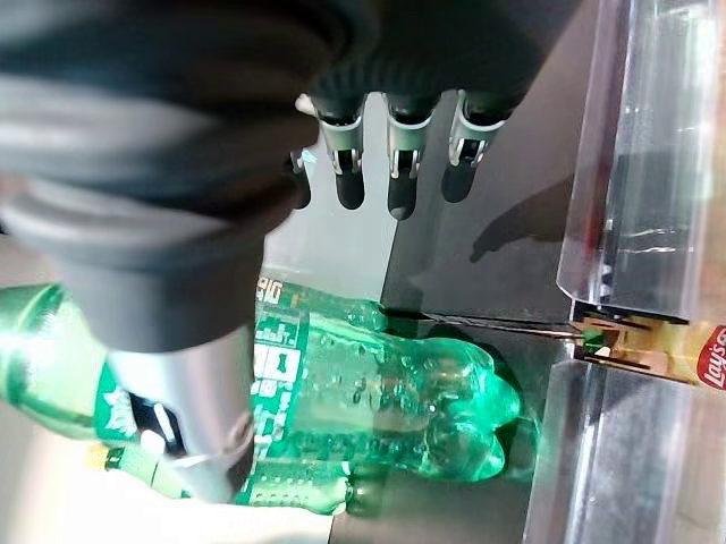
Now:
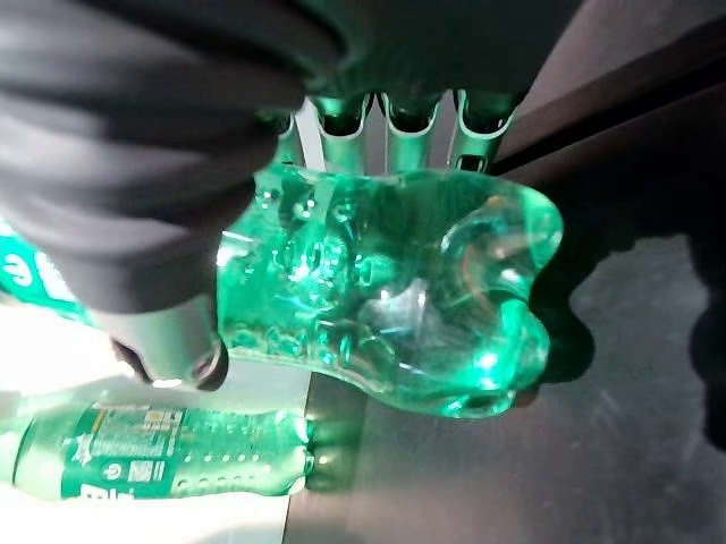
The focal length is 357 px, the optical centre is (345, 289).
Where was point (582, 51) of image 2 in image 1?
[497, 267]
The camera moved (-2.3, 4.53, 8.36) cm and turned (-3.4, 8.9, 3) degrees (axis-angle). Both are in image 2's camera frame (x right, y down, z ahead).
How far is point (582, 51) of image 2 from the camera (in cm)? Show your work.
Match in image 1: (497, 267)
Lens distortion: small
Corrected for the turn = (497, 267) rotated by (3.4, -8.9, -3) degrees = (434, 241)
Parallax in y = 241 - 51 = 190 px
Pixels from centre = 241 - 289 = -48 px
Depth = (focal length * move down - pixels from centre * move ahead) / parallax = (357 * 4.53 - (-48) * 8.36) / 190 = (1617.21 - (-401.28)) / 190 = 2018.49 / 190 = 10.6 cm
